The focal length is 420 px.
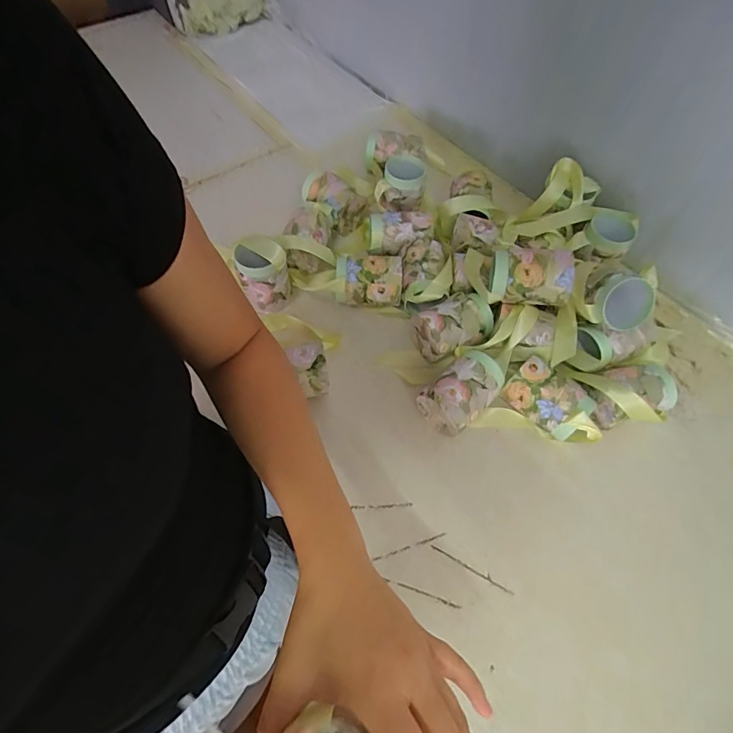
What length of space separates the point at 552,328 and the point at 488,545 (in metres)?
0.289

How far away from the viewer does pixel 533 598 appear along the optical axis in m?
0.470

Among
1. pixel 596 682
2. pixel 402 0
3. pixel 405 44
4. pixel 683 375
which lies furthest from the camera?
pixel 405 44

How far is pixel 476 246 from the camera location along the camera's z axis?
0.652 m

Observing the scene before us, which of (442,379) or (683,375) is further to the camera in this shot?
(683,375)

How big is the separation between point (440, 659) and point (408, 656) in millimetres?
44

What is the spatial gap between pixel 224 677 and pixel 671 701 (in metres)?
0.438

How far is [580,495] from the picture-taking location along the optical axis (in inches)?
20.67

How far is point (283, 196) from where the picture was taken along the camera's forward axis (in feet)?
2.675

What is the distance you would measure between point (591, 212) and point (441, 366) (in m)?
0.345

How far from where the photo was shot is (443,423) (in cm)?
55.0

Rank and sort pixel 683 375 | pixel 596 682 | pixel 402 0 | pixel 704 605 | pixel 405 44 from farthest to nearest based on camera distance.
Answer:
pixel 405 44 → pixel 402 0 → pixel 683 375 → pixel 704 605 → pixel 596 682

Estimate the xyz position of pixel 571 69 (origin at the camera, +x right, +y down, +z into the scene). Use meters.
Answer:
(0.238, -0.345, 0.491)

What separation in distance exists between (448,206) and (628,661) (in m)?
0.631

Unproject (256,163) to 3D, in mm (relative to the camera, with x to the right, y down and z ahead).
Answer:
(-215, -396, 825)

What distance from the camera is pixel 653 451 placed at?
55.2 cm

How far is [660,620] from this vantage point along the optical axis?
0.460 m

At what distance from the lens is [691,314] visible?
26.40 inches

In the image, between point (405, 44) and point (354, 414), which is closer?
point (354, 414)

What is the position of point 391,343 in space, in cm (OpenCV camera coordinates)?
(3.8, -3.4, 63.4)

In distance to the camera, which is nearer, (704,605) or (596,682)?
(596,682)

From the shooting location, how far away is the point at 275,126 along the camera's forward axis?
87.6 centimetres

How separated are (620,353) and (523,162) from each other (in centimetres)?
44.9
